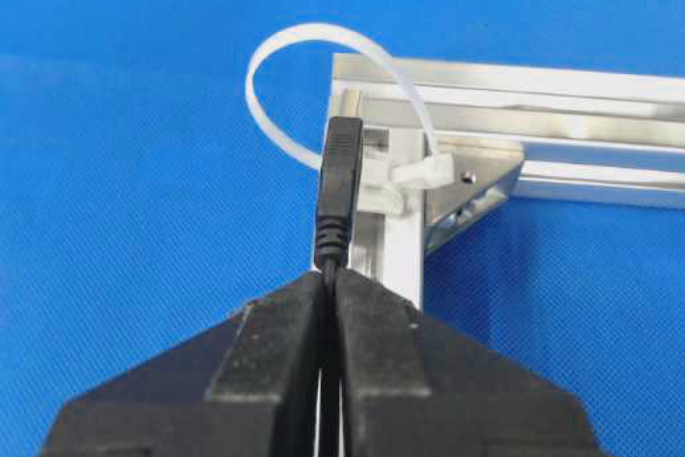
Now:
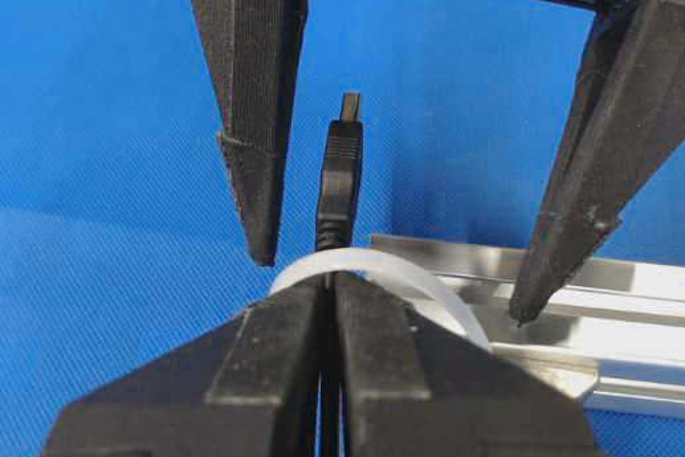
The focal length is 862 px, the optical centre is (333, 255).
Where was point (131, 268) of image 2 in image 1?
[141, 99]
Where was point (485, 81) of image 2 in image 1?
out of view
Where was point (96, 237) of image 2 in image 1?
[110, 76]
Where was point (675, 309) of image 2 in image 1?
[587, 104]
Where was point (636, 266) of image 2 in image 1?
[557, 72]
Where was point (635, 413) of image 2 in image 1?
[561, 202]
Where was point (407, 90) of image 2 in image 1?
out of view
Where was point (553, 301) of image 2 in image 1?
[487, 99]
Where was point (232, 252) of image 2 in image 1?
[225, 86]
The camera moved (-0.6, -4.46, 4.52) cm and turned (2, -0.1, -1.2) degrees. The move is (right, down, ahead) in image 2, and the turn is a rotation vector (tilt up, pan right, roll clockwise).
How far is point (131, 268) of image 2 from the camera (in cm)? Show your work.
Same point in image 1: (141, 99)
Lens distortion: small
Without the rotation = (141, 99) rotated by (-2, 0.1, 1.2) degrees = (147, 126)
Parallax in y = 126 - 268 = -142 px
Pixels from centre = 126 - 255 = -129 px
Depth = (focal length * move down - pixels from centre * move ahead) / parallax = (862 * (-4.46) - (-129) * 4.52) / (-142) = (-3844.52 - (-583.08)) / (-142) = -3261.44 / (-142) = 23.0 cm
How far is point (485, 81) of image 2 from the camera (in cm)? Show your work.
Same point in image 1: out of view, so can't triangulate
Depth: about 27.1 cm
